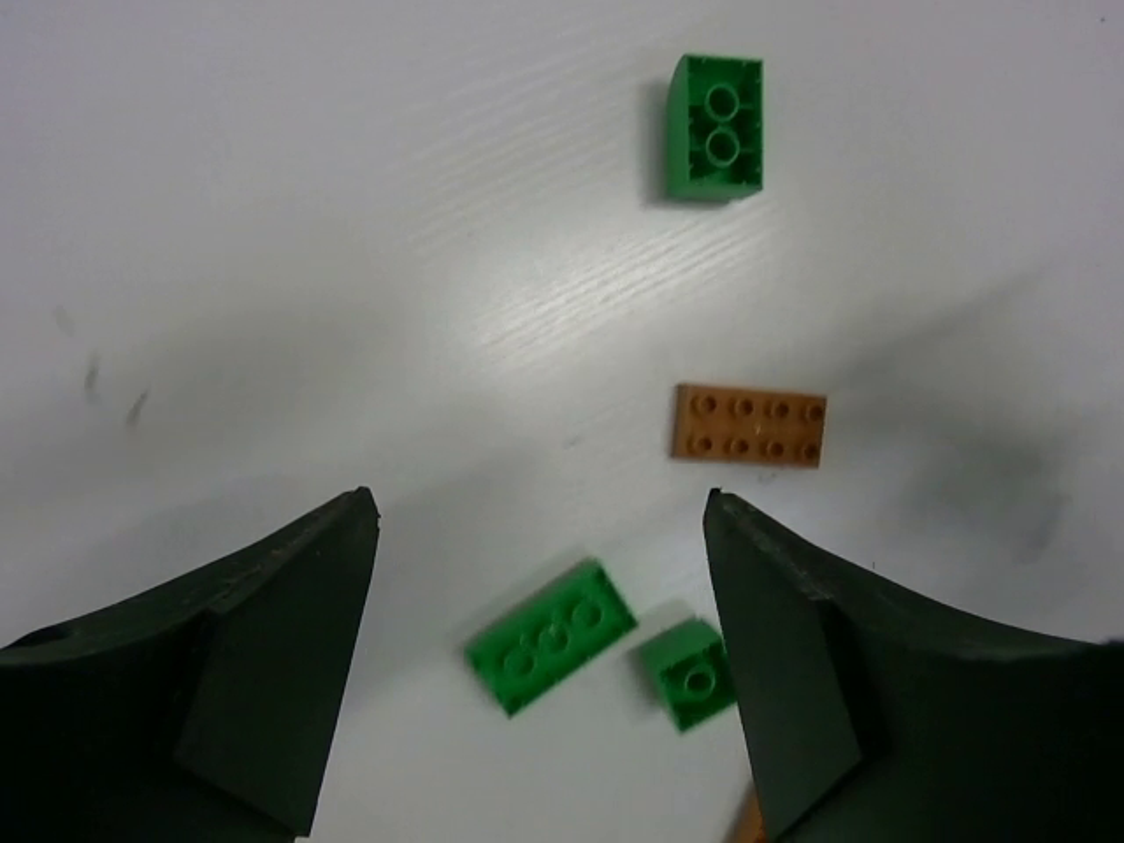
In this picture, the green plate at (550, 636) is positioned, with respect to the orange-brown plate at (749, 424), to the left.
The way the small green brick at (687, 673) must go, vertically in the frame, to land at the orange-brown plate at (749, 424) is up.
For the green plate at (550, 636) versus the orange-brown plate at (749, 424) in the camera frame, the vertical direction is down.
